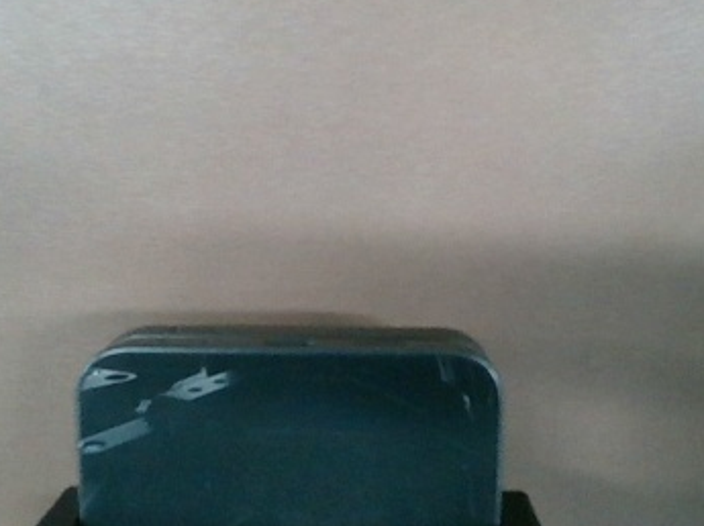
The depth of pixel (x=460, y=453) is 0.14 m.
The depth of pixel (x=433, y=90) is 0.16 m.
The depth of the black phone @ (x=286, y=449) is 0.14 m.
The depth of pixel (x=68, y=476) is 0.17 m.
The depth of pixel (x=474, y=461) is 0.14 m.
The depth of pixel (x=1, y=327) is 0.17 m.
